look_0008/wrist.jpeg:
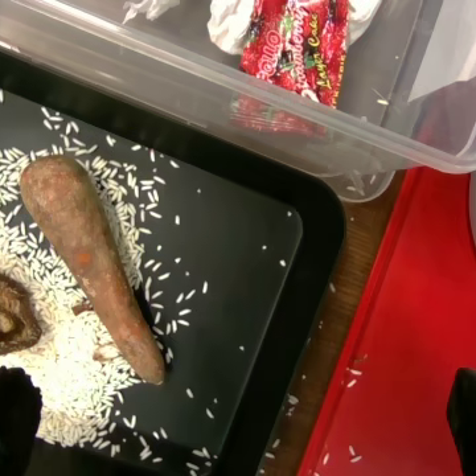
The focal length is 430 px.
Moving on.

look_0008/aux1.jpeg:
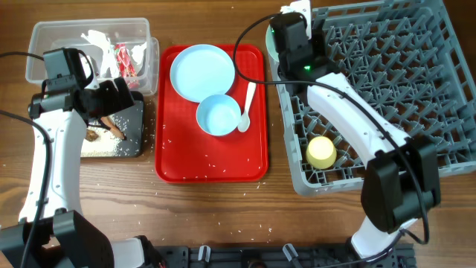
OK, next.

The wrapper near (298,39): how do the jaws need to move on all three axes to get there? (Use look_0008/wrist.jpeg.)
Right 28 mm, up 68 mm and forward 168 mm.
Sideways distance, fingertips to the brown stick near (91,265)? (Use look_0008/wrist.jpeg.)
Left 71 mm.
